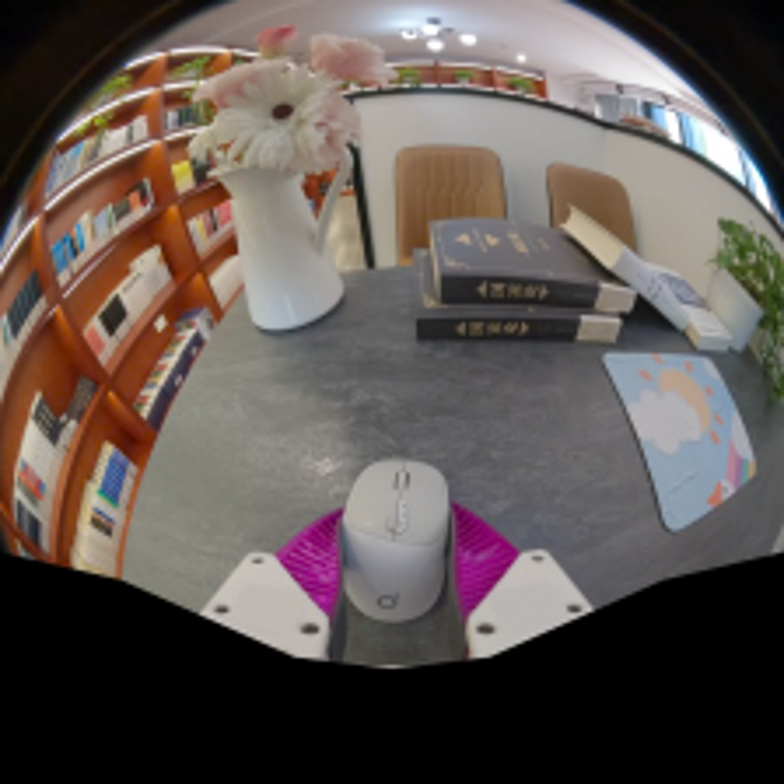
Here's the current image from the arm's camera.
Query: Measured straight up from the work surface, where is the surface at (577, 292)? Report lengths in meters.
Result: 0.050
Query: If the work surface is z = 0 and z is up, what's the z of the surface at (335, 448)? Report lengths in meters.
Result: 0.000
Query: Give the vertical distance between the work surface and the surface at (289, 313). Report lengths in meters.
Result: 0.023
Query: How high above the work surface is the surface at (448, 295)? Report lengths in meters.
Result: 0.043
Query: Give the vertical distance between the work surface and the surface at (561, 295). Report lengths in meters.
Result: 0.045
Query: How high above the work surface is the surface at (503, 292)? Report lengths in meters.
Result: 0.046
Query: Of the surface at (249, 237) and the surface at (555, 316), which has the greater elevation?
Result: surface at (249, 237)
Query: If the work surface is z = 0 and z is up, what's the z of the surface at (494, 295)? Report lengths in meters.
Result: 0.042
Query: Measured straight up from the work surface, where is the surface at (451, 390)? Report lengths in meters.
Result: 0.000
